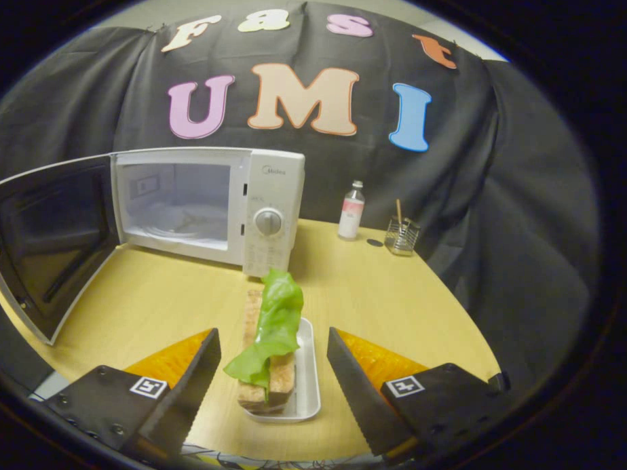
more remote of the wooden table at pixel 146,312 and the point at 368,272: The point at 368,272.
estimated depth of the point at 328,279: 453 mm.
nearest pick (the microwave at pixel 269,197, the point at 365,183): The microwave at pixel 269,197.
